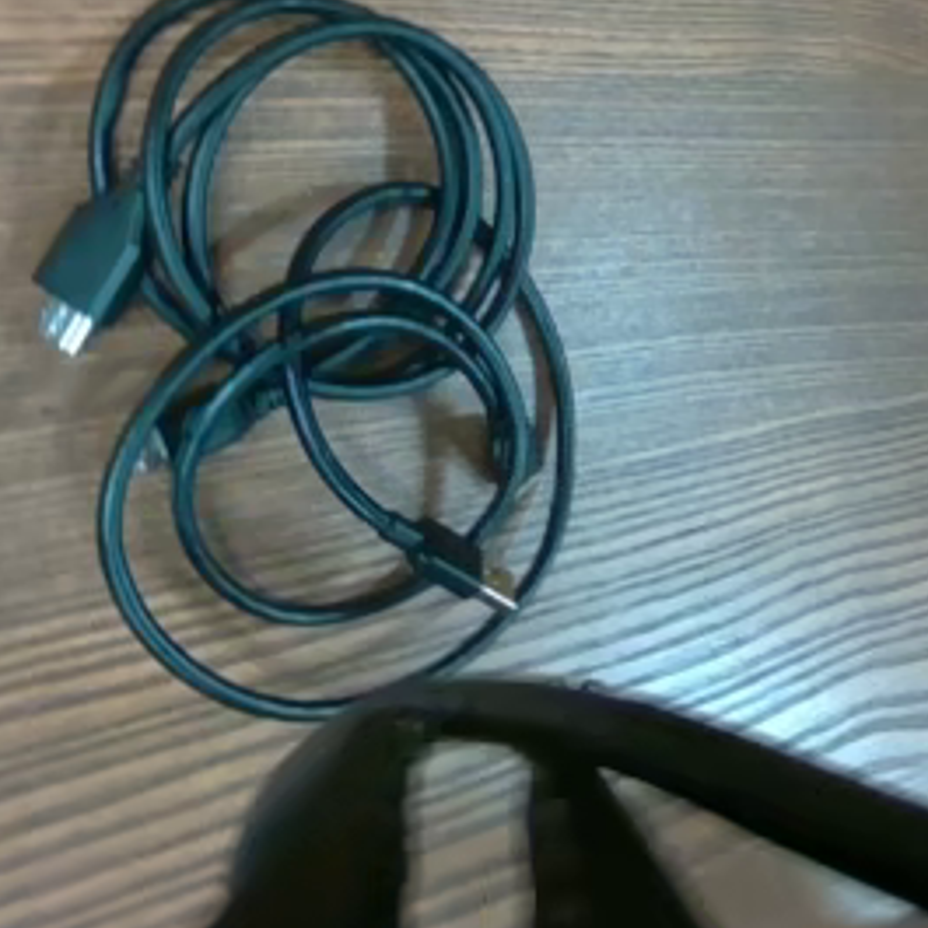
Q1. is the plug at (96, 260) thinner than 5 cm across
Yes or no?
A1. yes

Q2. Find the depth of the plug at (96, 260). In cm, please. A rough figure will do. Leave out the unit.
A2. 26

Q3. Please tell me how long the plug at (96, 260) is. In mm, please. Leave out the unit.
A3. 39

